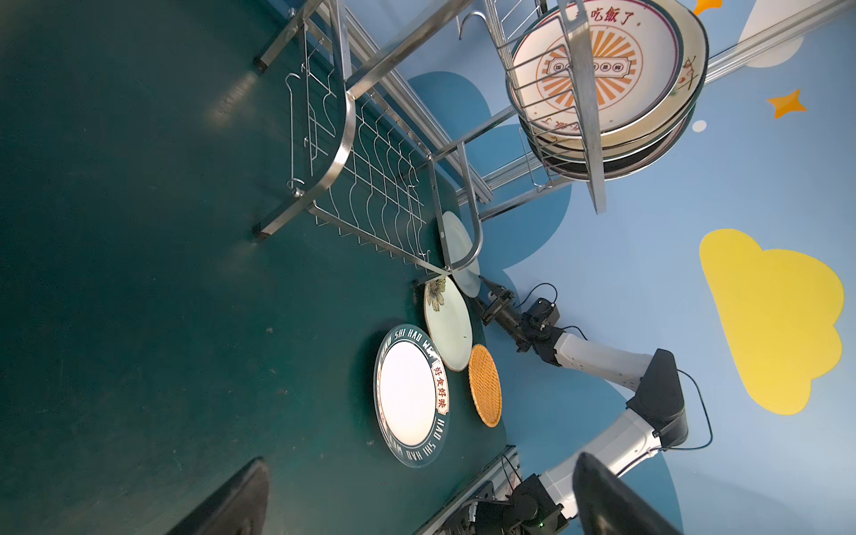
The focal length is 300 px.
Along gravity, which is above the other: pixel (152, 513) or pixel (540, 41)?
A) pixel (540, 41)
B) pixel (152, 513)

A

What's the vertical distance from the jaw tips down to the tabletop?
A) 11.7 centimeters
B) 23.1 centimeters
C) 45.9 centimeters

B

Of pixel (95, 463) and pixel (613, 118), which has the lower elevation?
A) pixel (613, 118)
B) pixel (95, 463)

B

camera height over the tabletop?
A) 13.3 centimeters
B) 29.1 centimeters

B

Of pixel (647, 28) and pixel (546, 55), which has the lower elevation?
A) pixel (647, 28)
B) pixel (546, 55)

B

